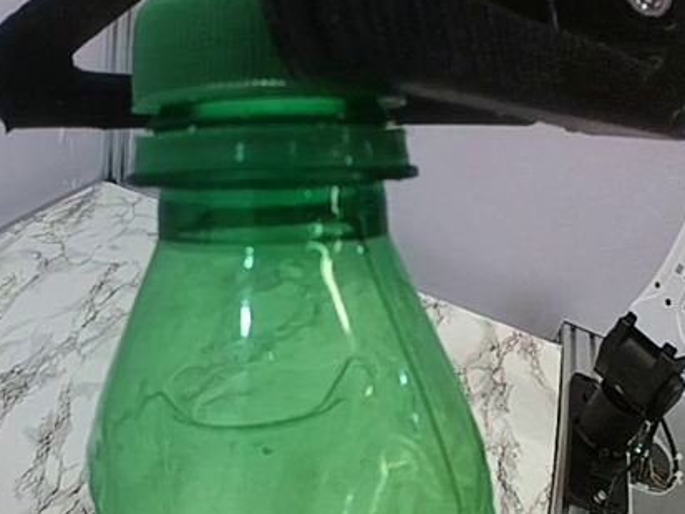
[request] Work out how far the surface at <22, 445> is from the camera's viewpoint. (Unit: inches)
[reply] 14.9 in
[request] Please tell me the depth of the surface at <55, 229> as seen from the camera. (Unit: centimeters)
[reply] 66.4 cm
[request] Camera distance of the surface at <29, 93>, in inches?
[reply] 2.7 in
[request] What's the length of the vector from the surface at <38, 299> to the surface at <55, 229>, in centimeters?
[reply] 15.8 cm
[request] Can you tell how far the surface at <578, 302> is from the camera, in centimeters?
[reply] 70.7 cm
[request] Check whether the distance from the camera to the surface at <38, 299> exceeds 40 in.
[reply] Nope
